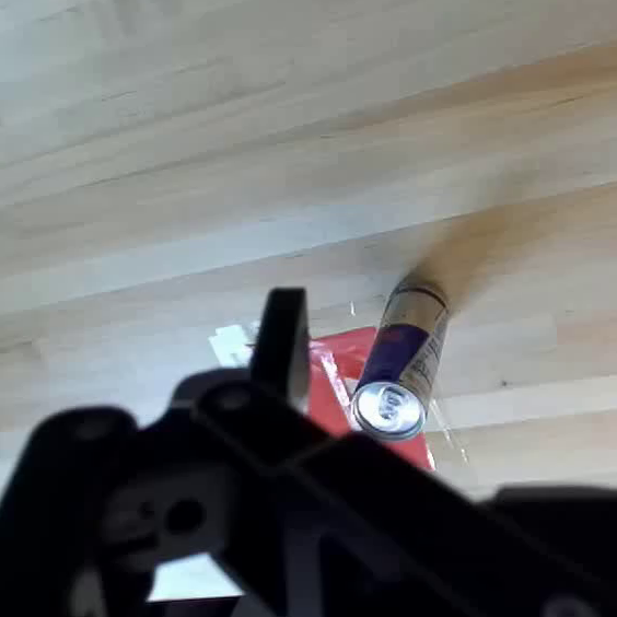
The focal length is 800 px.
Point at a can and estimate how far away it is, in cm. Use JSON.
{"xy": [391, 393], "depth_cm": 53.9}
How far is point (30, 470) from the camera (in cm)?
9.8
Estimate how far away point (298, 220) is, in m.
0.65
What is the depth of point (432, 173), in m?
0.60
